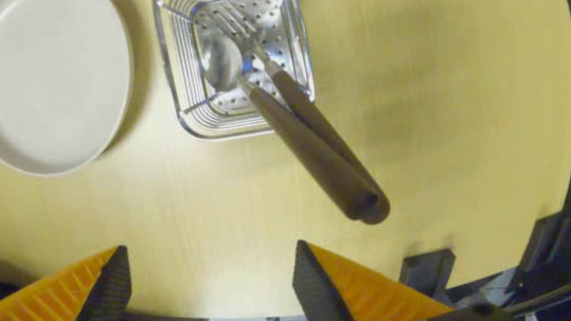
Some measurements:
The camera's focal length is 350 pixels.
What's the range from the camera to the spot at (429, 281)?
Its depth is about 13.4 inches.
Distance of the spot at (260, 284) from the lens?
Looks like 13.1 inches.
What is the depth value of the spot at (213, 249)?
That's 12.4 inches.
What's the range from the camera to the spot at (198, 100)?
Depth: 10.5 inches.
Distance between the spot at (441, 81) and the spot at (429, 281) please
The distance is about 9.3 inches.
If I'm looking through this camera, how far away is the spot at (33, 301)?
3.3 inches from the camera.
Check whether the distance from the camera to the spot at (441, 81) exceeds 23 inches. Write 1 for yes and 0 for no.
0
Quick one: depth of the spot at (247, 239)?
About 12.4 inches.
